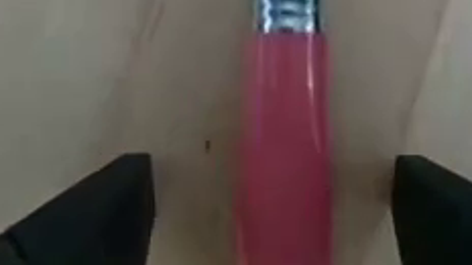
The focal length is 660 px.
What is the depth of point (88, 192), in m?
0.09
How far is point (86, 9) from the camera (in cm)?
11.4
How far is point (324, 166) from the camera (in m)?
0.11
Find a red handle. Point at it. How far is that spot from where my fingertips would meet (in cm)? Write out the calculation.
Where the fingertips would meet: at (266, 186), depth ≈ 11.0 cm
Red handle: at (283, 198), depth ≈ 10.5 cm
Forward = object depth − fingertip depth = 10.5 − 11.0 = -0.5 cm
Right of the fingertips ≈ 0.2 cm
Down from the fingertips ≈ 0.1 cm
Straight-line distance = √(forward² + right² + down²) = √((-0.5)² + 0.2² + 0.1²) = 0.5 cm
